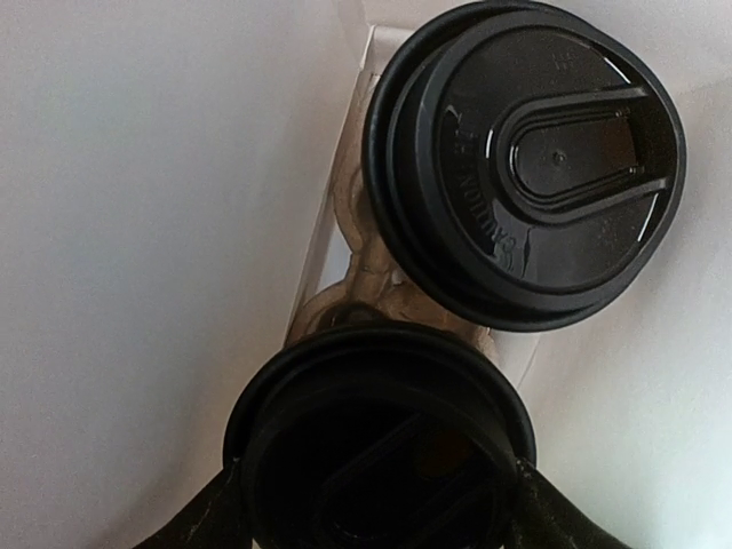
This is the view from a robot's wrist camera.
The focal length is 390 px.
What's the length of the vector from the spot at pixel (426, 514) to the spot at pixel (603, 502) in centimeters? Just the number.
17.2
Determine the distance from the spot at pixel (349, 368) to the spot at pixel (617, 328). Answer in centimeters. Just the number.
16.4
If I drew a straight line from the spot at pixel (442, 381) to the spot at pixel (571, 478), how long would it be in centimeters? Just the number.
17.3
What's the distance to the spot at pixel (603, 502) from the camera position in centimeters? Just the number.
17.6
In terms of depth, which comes first from the camera: the spot at pixel (571, 478) or the spot at pixel (349, 368)?
spot at pixel (349, 368)
